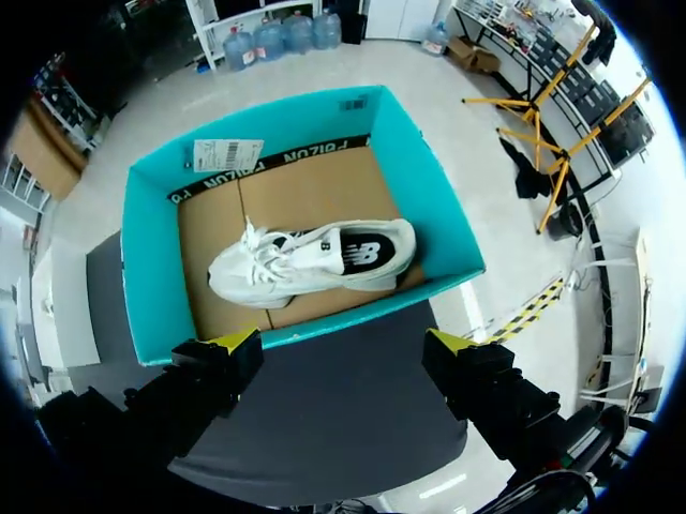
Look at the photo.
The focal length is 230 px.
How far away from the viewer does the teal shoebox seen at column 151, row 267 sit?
0.237 meters
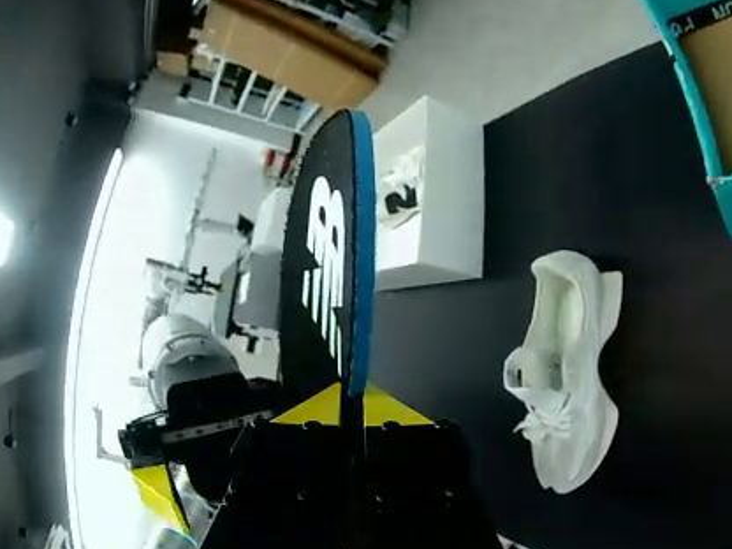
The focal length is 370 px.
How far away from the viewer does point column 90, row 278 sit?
3.889 meters
